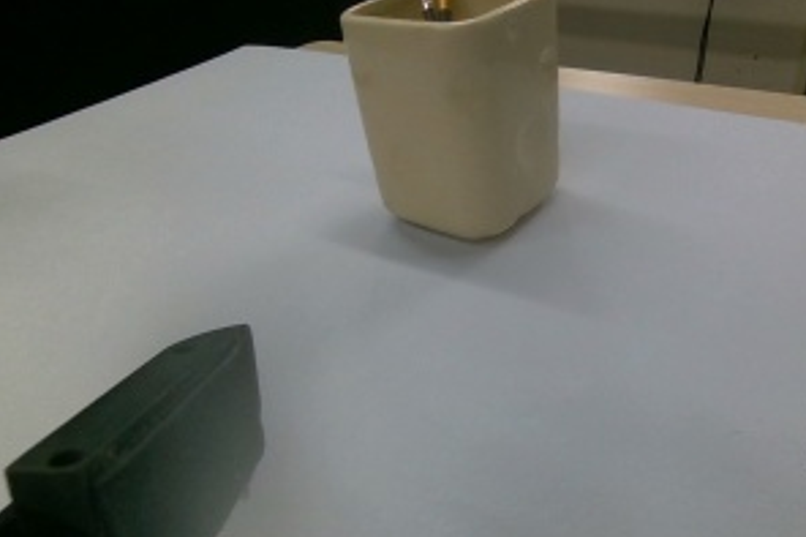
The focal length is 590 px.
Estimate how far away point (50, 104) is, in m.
0.79
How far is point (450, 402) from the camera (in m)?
0.23
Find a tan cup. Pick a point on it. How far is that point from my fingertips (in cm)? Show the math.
Where the fingertips would meet: at (530, 341), depth ≈ 11.2 cm
Tan cup: at (453, 80), depth ≈ 25.0 cm
Forward = object depth − fingertip depth = 25.0 − 11.2 = 13.8 cm
Right of the fingertips ≈ -2.2 cm
Down from the fingertips ≈ -10.2 cm
Straight-line distance = √(forward² + right² + down²) = √(13.8² + (-2.2)² + (-10.2)²) = 17.3 cm
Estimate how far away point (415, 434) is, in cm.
21.9
